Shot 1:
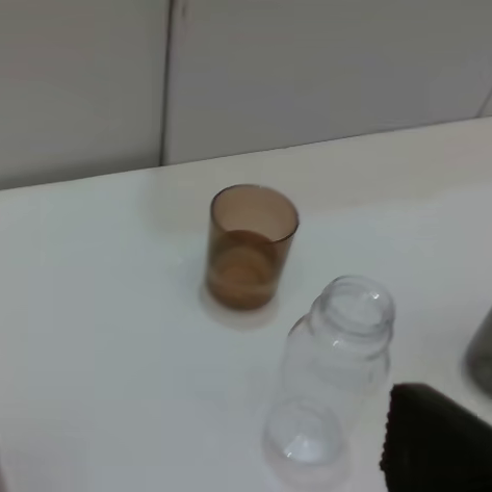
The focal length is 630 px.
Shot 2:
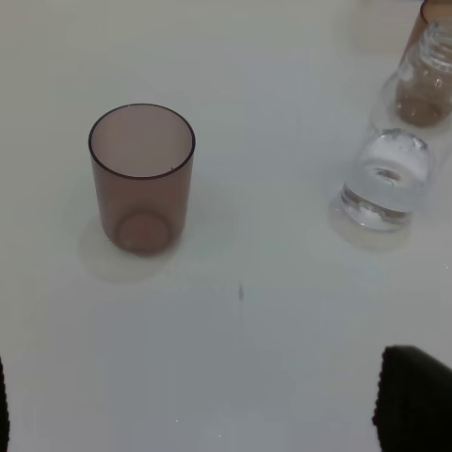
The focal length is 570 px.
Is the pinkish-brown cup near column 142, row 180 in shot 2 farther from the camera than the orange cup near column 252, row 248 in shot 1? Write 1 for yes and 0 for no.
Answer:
0
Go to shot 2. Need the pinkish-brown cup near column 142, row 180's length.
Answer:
4.2 inches
